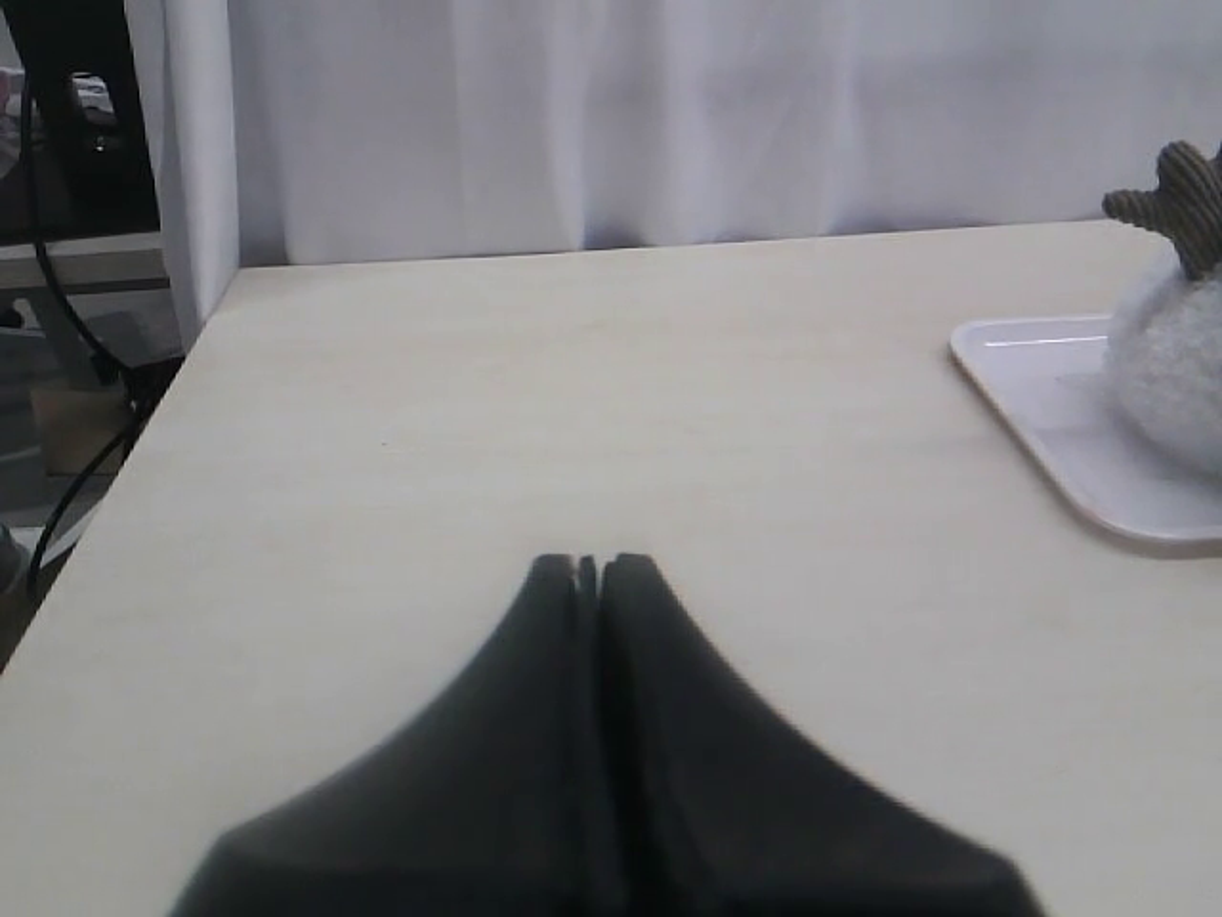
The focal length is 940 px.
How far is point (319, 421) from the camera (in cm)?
51.2
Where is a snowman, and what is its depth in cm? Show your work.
Location: (1165, 339)
Edges: (1162, 151), (1162, 449)
Span in pixels = 449 - 151 = 298 px
Real span: about 13.6 cm
Depth = focal length * real span / span in pixels = 940 * 13.6 / 298 = 42.9 cm
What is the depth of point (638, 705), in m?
0.080
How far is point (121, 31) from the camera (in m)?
0.721
